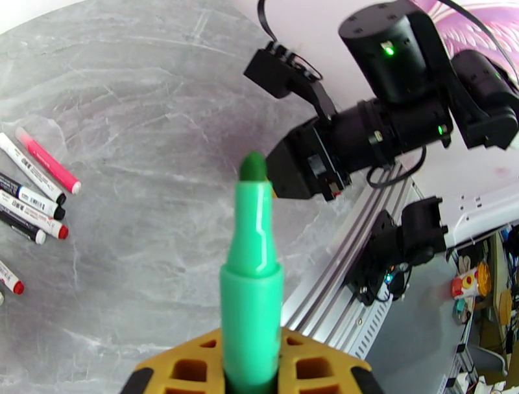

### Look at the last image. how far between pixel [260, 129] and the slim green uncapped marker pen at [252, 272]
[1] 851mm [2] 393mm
[2] 393mm

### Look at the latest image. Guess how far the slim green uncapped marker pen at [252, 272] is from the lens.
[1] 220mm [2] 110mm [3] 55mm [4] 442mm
[3] 55mm

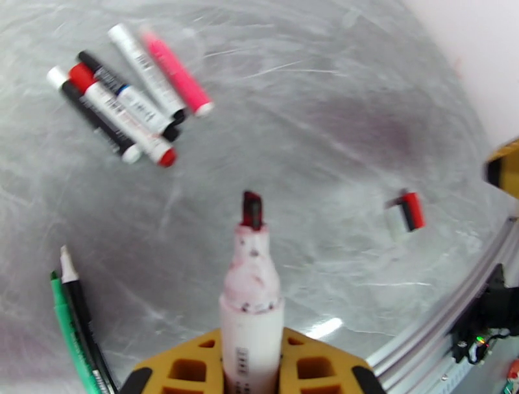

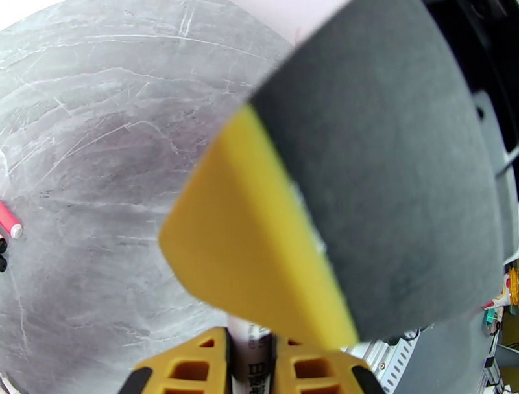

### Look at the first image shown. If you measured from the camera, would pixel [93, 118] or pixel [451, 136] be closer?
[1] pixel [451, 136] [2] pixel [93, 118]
[2] pixel [93, 118]

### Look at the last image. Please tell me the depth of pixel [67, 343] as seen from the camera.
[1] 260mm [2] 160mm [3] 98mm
[2] 160mm

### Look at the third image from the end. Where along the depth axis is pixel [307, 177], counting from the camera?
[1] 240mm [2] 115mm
[1] 240mm

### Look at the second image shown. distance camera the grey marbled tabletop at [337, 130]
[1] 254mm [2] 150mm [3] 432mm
[1] 254mm

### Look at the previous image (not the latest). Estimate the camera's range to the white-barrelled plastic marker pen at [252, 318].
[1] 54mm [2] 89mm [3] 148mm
[1] 54mm

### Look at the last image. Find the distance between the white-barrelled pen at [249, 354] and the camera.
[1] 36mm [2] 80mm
[2] 80mm

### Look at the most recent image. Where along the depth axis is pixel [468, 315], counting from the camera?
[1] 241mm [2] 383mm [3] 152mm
[2] 383mm

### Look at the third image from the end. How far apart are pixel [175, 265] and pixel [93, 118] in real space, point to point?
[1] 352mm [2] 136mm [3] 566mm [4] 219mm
[4] 219mm

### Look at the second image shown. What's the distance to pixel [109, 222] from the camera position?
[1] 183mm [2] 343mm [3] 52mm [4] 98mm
[1] 183mm

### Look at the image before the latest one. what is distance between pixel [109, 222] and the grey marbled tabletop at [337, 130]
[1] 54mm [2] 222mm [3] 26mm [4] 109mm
[2] 222mm

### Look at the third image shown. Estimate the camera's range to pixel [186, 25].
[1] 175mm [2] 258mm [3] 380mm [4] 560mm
[3] 380mm

